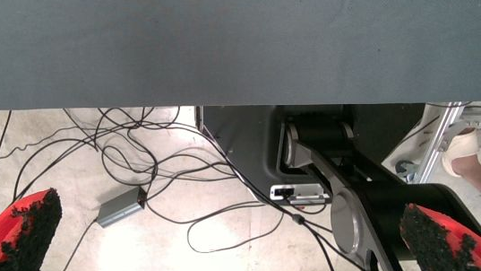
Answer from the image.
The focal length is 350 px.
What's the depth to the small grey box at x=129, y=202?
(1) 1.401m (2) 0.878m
1
